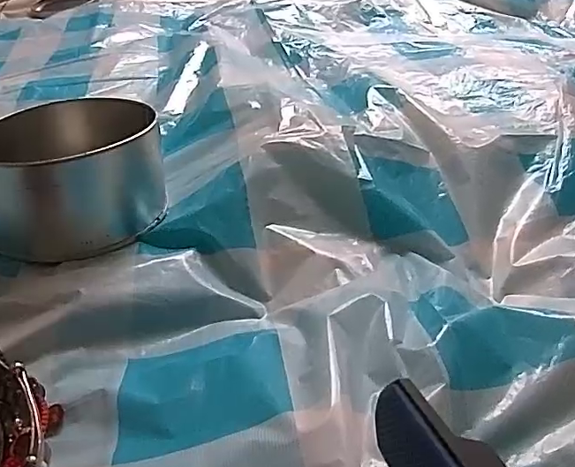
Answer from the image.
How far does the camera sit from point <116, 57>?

47.7 cm from the camera.

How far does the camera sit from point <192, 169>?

30.2 cm from the camera.

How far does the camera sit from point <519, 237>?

25.2 cm from the camera.

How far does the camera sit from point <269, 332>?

19.0 cm from the camera.

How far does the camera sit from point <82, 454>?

14.9 cm from the camera.

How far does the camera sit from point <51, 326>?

19.4 cm from the camera.

